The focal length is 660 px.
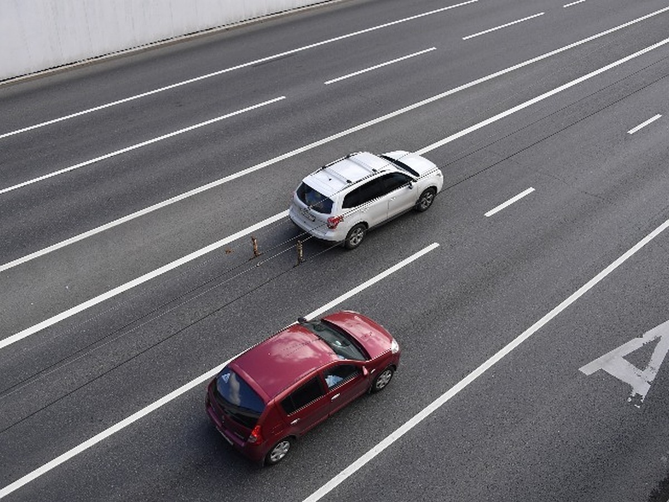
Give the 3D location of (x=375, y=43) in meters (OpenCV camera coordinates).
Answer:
(1.71, -8.67, 27.81)

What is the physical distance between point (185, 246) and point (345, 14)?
1811 centimetres

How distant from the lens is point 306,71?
25312 millimetres

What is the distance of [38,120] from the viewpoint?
71.2 feet

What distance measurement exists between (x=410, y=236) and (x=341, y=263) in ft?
7.11

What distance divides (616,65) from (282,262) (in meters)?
18.1

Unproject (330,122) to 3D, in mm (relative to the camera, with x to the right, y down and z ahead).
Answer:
(-120, -4271, 22094)

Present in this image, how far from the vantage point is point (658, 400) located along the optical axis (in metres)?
13.3

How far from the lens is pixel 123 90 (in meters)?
23.6

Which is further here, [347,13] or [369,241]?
[347,13]

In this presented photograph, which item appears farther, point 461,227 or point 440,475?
point 461,227

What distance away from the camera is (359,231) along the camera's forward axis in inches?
662

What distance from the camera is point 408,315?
589 inches

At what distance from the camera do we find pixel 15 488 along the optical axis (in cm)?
1133

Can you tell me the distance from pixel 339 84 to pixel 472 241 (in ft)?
32.5

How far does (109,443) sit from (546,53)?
2315 cm

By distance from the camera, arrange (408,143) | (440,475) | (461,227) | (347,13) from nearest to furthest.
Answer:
1. (440,475)
2. (461,227)
3. (408,143)
4. (347,13)

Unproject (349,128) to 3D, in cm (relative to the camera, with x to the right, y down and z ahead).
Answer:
(50, -404, 2183)

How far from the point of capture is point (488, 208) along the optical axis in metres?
18.5

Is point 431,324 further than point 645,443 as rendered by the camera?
Yes

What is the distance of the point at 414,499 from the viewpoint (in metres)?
11.4

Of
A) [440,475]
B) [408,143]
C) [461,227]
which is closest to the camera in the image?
[440,475]

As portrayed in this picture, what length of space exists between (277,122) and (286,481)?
1320 cm
